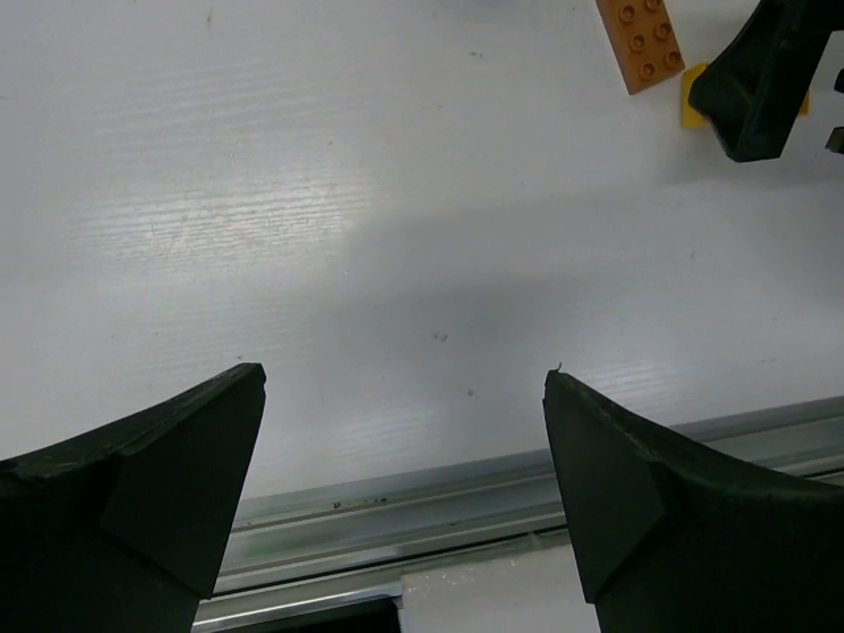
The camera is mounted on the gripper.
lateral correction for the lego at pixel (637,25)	Right
